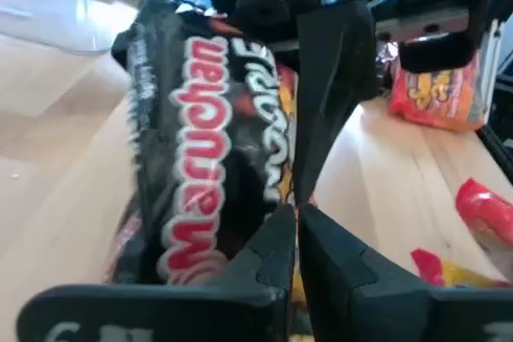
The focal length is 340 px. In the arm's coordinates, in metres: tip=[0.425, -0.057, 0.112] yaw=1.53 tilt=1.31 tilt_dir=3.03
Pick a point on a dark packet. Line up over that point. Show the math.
Dark packet: pixel (203, 144)
Spot straight below the gripper: below the picture
Error right in the picture ≈ -0.033 m
Error up in the picture ≈ 0.014 m
Picture right, in the arm's axes = (cos(yaw), sin(yaw)) = (cos(1.53), sin(1.53)) = (0.041, 0.999)
Picture up, in the arm's axes = (-sin(yaw), cos(yaw)) = (-0.999, 0.041)
Move = error right · picture right + error up · picture up = -0.033 · (0.041, 0.999) + 0.014 · (-0.999, 0.041) = (-0.015, -0.032) m
New position = tip + move = (0.425, -0.057) + (-0.015, -0.032) = (0.410, -0.089) m
Length of the move = √((-0.015)² + (-0.032)²) = 0.035 m
Already lined up (within 0.02 m)? 0.035 ≥ 0.02, so no
